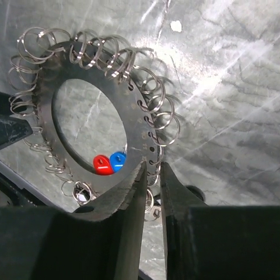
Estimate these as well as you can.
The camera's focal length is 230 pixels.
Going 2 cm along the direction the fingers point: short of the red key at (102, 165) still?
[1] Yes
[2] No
[1] Yes
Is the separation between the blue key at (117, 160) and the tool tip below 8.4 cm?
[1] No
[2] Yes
[2] Yes
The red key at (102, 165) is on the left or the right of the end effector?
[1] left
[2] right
[1] left
